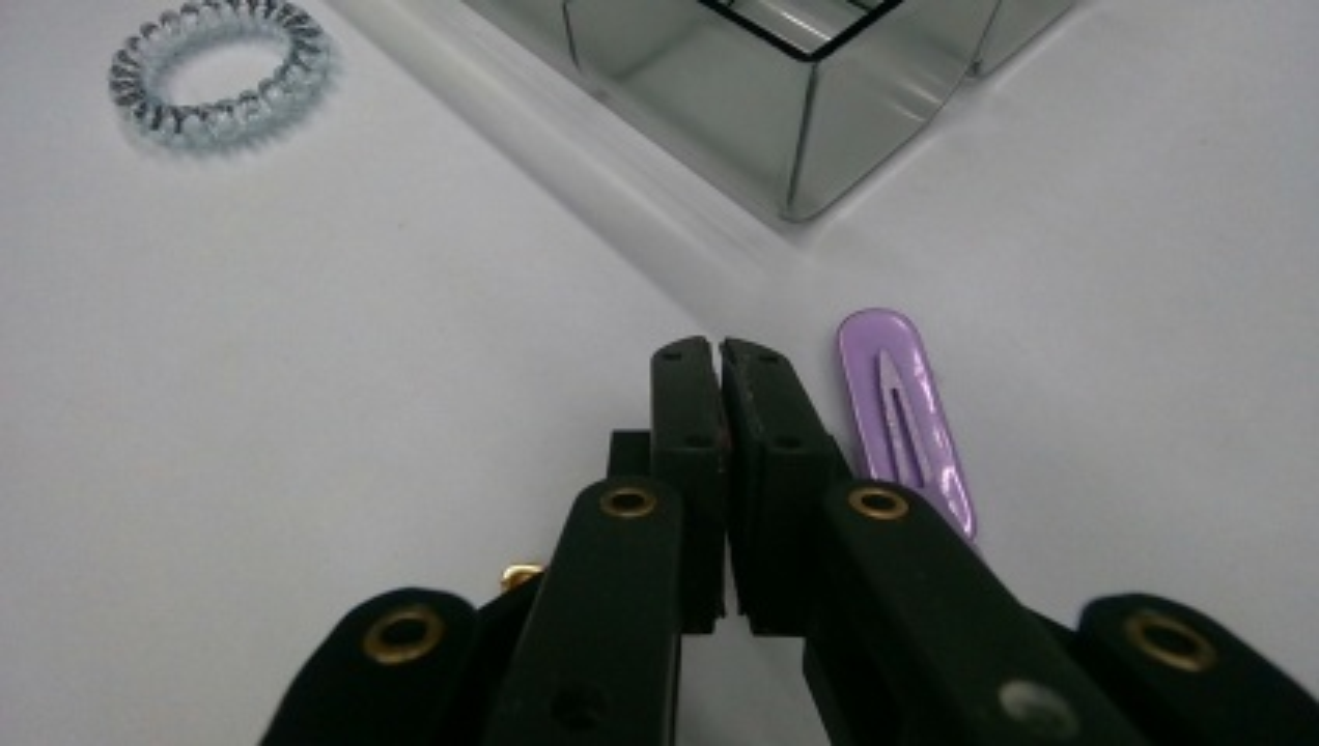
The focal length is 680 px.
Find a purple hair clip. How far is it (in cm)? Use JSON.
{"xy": [909, 411], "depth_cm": 11.1}
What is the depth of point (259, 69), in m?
0.170
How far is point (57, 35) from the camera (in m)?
0.181
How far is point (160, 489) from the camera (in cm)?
11.8
